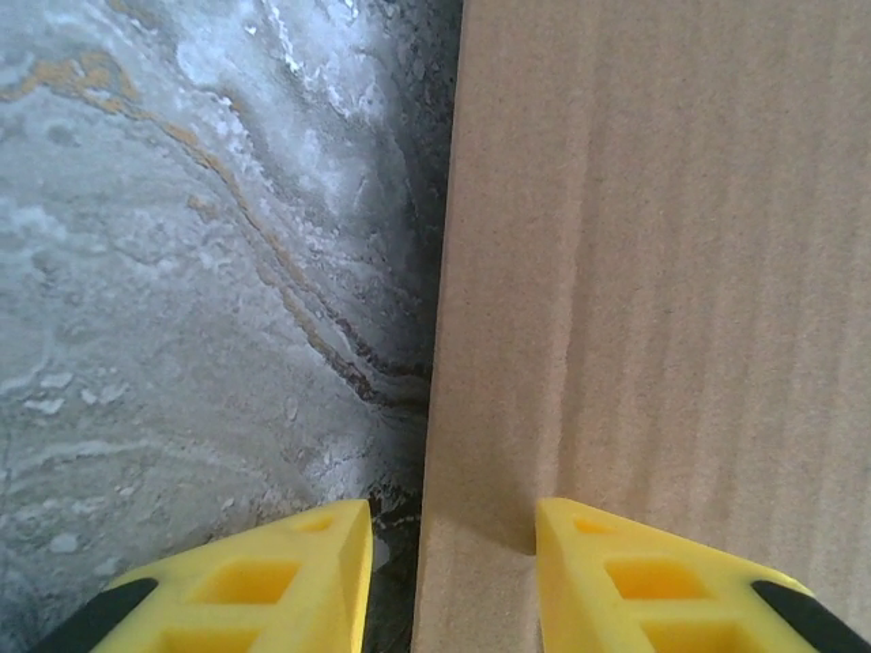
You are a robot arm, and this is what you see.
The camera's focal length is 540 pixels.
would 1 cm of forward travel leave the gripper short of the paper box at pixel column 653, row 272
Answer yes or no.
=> Yes.
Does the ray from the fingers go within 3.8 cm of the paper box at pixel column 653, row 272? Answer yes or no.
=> No.
